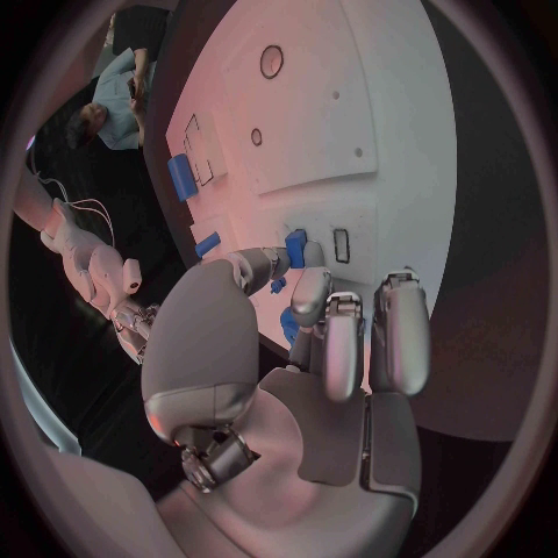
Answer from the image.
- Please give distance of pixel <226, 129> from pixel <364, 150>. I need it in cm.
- 13.9 centimeters.
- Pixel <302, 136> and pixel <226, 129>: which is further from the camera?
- Pixel <226, 129>.
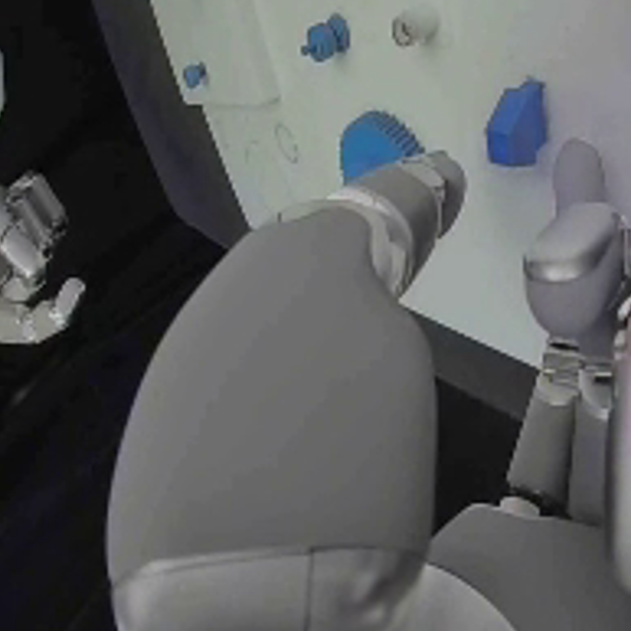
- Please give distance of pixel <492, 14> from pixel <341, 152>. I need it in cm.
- 10.6 centimeters.
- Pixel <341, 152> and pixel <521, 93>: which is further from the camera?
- Pixel <341, 152>.
